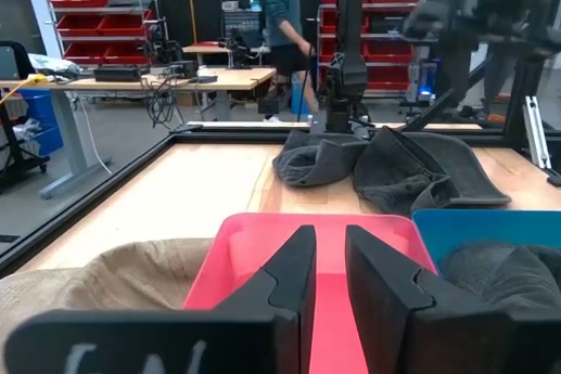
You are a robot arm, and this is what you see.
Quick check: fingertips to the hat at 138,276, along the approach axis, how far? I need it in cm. about 18.2 cm
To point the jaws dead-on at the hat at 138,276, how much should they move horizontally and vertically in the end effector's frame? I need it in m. 0.162 m to the left, then 0.140 m down
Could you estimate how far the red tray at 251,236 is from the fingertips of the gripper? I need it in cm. about 26.2 cm
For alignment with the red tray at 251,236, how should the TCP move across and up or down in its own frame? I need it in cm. 6.1 cm to the left, then 12.0 cm down
